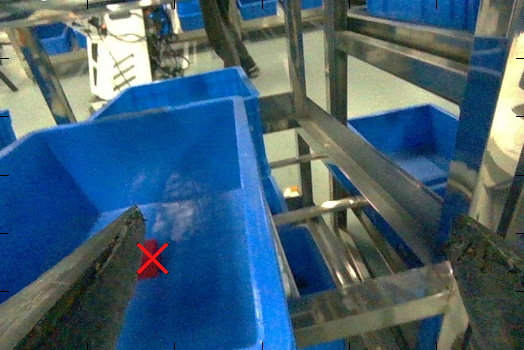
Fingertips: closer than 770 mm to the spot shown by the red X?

Yes

